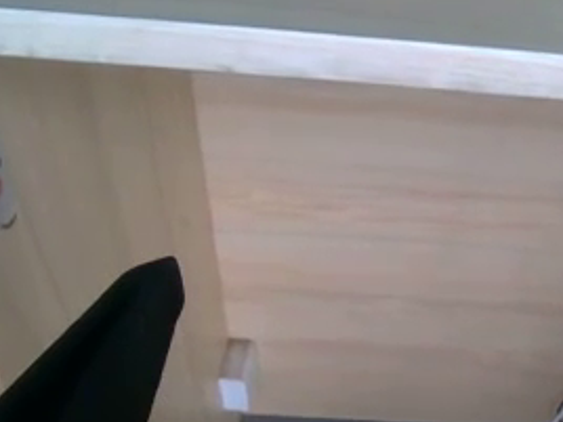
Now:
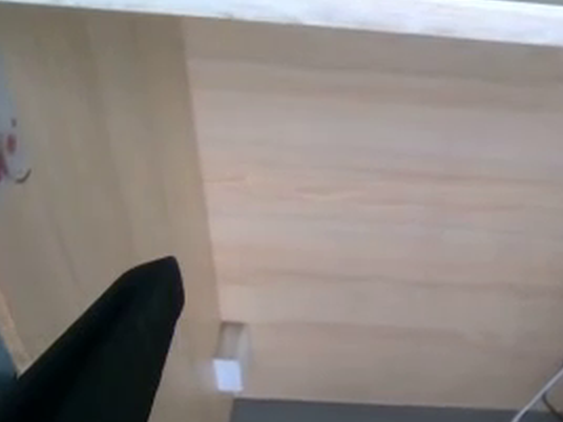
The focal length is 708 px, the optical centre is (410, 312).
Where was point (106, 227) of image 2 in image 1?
[103, 260]
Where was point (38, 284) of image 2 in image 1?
[28, 331]
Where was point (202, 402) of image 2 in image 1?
[206, 420]
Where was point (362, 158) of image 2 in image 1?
[374, 176]
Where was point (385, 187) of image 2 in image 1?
[397, 206]
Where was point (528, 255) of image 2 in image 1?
[545, 274]
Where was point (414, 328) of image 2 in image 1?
[427, 347]
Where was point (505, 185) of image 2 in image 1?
[522, 204]
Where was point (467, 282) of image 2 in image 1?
[481, 301]
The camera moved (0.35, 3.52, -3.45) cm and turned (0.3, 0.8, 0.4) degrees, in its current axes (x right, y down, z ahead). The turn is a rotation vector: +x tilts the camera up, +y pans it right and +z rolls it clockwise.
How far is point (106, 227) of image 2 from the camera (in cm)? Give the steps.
In image 1: (103, 260)
Lens distortion: small
Corrected for the turn = (103, 260) rotated by (-0.3, -0.8, -0.4) degrees = (91, 266)
Shift in y = 266 - 227 = 39 px
Pixels from centre = 266 - 312 = -46 px
Depth = (focal length * move down - pixels from centre * move ahead) / shift = (708 * 3.52 - (-46) * (-3.45)) / 39 = (2492.16 - 158.7) / 39 = 2333.46 / 39 = 59.8 cm
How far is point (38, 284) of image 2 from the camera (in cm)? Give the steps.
In image 1: (28, 331)
Lens distortion: small
Corrected for the turn = (28, 331) rotated by (-0.3, -0.8, -0.4) degrees = (15, 338)
Shift in y = 338 - 284 = 54 px
Pixels from centre = 338 - 312 = 26 px
Depth = (focal length * move down - pixels from centre * move ahead) / shift = (708 * 3.52 - 26 * (-3.45)) / 54 = (2492.16 - (-89.7)) / 54 = 2581.86 / 54 = 47.8 cm
